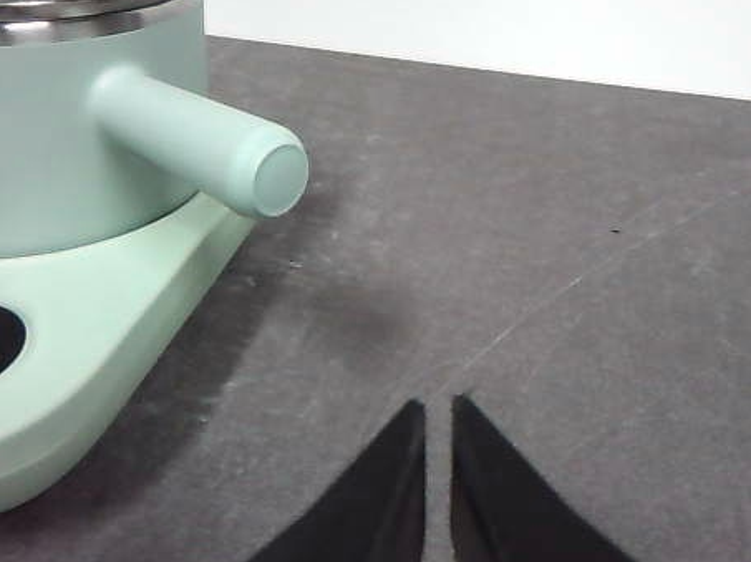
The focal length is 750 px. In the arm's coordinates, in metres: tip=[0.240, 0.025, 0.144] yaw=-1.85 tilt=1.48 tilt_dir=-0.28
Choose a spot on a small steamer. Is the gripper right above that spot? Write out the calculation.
Small steamer: at (42, 150)
Where the gripper would land: below the image
Error right in the image ≈ -0.141 m
Error up in the image ≈ 0.156 m
Image right, in the arm's axes = (cos(yaw), sin(yaw)) = (cos(-1.85), sin(-1.85)) = (-0.276, -0.961)
Image up, in the arm's axes = (-sin(yaw), cos(yaw)) = (0.961, -0.276)
Move = error right × image right + error up × image up = -0.141 × (-0.276, -0.961) + 0.156 × (0.961, -0.276) = (0.189, 0.092) m
New position = tip + move = (0.240, 0.025) + (0.189, 0.092) = (0.429, 0.117) m
Distance to move = √(0.189² + 0.092²) = 0.210 m
Lined up (within 0.02 m)? 0.210 ≥ 0.02, so no
